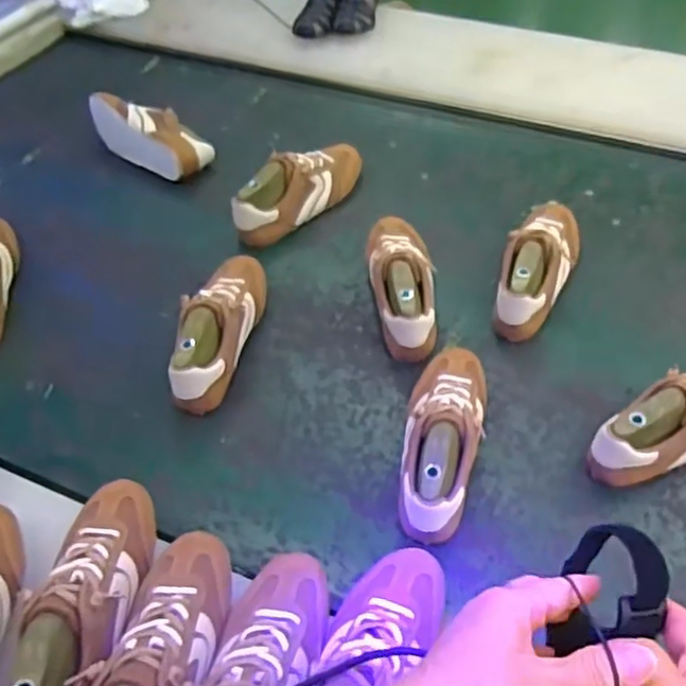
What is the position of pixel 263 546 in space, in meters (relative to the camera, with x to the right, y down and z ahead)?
(-0.080, 0.208, 0.694)

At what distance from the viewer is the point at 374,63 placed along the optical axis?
1.290 m

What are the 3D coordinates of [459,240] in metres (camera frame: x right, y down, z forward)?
(0.163, -0.142, 0.953)

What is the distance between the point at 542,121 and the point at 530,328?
1.610ft

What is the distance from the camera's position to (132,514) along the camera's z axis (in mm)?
629

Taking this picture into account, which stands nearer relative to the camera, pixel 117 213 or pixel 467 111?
pixel 117 213

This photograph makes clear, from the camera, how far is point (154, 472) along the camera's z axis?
0.767 metres

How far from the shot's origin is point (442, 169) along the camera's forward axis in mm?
1080

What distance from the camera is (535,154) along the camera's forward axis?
3.427ft

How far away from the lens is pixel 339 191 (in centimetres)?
105.8

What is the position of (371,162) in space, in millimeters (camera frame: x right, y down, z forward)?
(49, -288, 1130)

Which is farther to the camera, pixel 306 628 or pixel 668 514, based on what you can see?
pixel 668 514

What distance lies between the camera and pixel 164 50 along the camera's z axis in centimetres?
139.5

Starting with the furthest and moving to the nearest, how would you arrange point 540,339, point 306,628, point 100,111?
point 100,111 > point 540,339 > point 306,628

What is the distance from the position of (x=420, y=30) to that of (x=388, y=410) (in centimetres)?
84.5

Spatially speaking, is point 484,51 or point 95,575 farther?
point 484,51

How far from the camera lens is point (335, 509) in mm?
710

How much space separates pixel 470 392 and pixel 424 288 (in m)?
0.175

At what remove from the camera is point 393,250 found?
2.816ft

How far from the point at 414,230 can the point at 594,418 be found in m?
0.356

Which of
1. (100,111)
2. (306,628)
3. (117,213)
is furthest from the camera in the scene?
(100,111)

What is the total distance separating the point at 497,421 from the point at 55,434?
19.83 inches

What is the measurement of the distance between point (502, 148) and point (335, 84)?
0.373m
